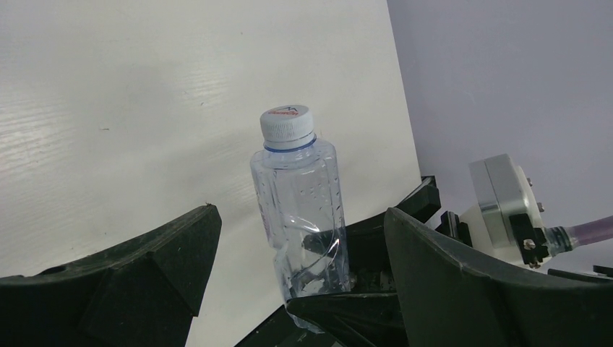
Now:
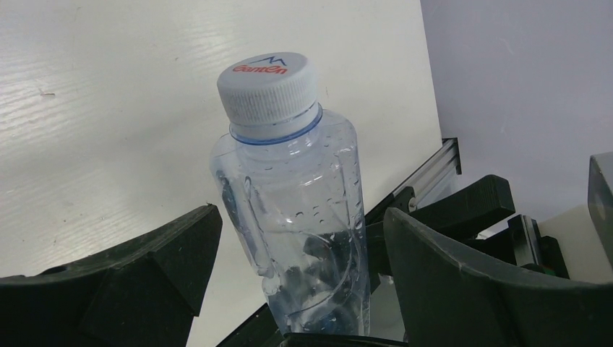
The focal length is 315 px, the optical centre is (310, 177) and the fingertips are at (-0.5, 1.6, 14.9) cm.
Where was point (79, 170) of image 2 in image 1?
[121, 190]
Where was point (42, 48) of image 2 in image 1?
[100, 94]
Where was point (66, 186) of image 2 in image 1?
[111, 203]
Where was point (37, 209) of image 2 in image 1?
[86, 222]
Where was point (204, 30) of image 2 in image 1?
[225, 82]
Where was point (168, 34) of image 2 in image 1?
[197, 84]
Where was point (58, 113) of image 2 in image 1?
[111, 143]
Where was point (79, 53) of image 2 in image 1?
[129, 98]
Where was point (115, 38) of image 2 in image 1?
[157, 87]
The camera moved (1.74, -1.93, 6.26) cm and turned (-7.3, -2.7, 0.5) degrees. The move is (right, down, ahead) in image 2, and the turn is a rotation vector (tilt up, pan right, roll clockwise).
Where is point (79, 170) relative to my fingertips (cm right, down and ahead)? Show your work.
Match in image 1: (121, 190)
Lens distortion: small
With the camera's turn undone = (121, 190) rotated by (7.3, 2.7, -0.5) degrees = (140, 152)
Shift in x = 140 - 79 = 61 px
Pixels from centre = 140 - 310 = -170 px
Depth = (focal length × move right - pixels from centre × move ahead) / shift = (315 × 1.74 - (-170) × 6.26) / 61 = (548.1 - (-1064.2)) / 61 = 1612.3 / 61 = 26.4 cm
Right of the camera ≈ -19.7 cm
Down from the camera ≈ -0.6 cm
Offset = (right, down, depth) - fingertips = (-19.7, -0.6, 26.4) - (-0.5, 1.6, 14.9) = (-19.2, -2.2, 11.5) cm
Between the fingers? no
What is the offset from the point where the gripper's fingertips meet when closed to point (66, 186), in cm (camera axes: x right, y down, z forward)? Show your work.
Match in image 1: (111, 203)
Lens distortion: small
With the camera's turn undone = (111, 203) rotated by (7.3, 2.7, -0.5) degrees = (132, 164)
Shift in x = 132 - 66 = 66 px
Pixels from centre = 132 - 310 = -178 px
Depth = (focal length × move right - pixels from centre × move ahead) / shift = (315 × 1.74 - (-178) × 6.26) / 66 = (548.1 - (-1114.28)) / 66 = 1662.38 / 66 = 25.2 cm
Right of the camera ≈ -19.8 cm
Down from the camera ≈ 0.8 cm
Offset = (right, down, depth) - fingertips = (-19.8, 0.8, 25.2) - (-0.5, 1.6, 14.9) = (-19.3, -0.8, 10.3) cm
Between the fingers? no
